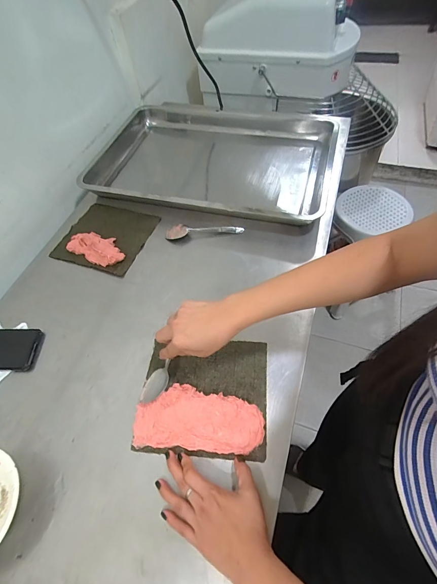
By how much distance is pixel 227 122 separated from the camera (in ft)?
2.80

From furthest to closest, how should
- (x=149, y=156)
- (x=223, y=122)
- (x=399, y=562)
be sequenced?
(x=149, y=156), (x=223, y=122), (x=399, y=562)

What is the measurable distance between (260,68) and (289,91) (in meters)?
0.12

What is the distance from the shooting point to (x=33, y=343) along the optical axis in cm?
53.7

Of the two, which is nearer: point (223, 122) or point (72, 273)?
point (72, 273)

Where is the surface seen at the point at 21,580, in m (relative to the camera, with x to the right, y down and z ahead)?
(-0.242, 0.353, 0.365)

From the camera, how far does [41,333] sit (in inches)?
21.67

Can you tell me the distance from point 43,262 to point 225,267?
0.40 m

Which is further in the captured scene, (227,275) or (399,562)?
(227,275)

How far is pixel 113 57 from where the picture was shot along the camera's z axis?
2.689ft

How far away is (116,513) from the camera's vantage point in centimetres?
39.6

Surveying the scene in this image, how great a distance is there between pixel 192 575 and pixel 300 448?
2.780 feet

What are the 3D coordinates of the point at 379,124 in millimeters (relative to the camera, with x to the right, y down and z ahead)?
(566, -589, 1046)

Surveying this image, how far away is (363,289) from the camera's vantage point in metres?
0.35

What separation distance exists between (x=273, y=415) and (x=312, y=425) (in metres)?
0.83

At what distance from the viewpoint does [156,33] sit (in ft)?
2.96

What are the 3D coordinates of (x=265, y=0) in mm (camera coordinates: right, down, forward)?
(135, -830, 849)

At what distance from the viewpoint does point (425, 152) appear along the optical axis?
1785mm

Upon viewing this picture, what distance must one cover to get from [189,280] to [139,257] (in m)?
0.13

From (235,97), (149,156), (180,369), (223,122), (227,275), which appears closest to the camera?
(180,369)

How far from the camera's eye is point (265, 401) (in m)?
0.45

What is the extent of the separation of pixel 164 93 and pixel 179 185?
1.175ft

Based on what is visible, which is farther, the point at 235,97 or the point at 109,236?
the point at 235,97
